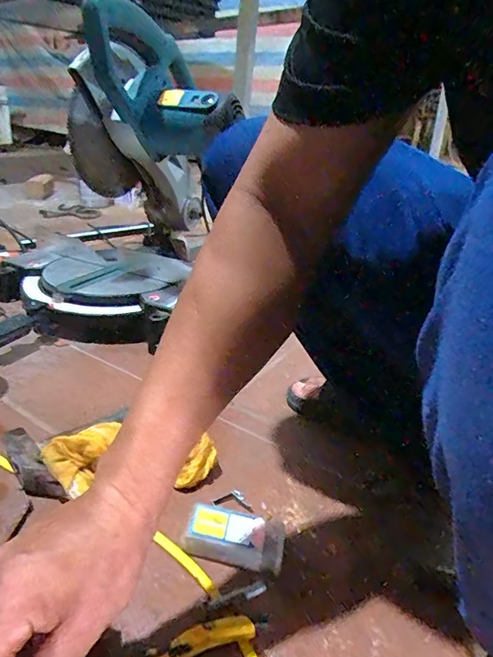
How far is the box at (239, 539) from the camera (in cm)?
44.5
